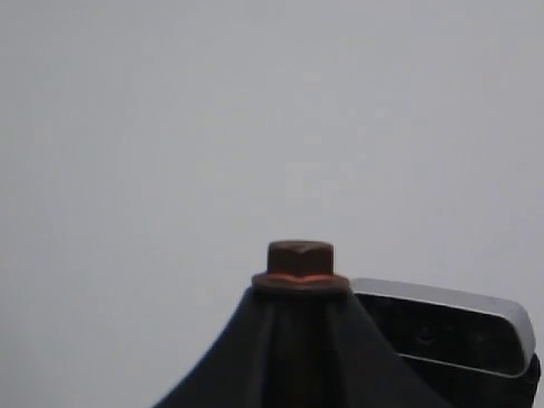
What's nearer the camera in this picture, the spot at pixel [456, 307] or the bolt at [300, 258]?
Going with the bolt at [300, 258].

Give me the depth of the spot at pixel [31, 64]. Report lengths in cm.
It's roughly 62.8 centimeters from the lens.

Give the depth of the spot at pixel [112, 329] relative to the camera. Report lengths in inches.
24.5 inches, roughly.

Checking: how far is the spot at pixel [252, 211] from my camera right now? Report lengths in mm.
Looks like 575 millimeters.

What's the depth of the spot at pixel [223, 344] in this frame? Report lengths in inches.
Maybe 3.6 inches.

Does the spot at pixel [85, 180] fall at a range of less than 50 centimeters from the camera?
no

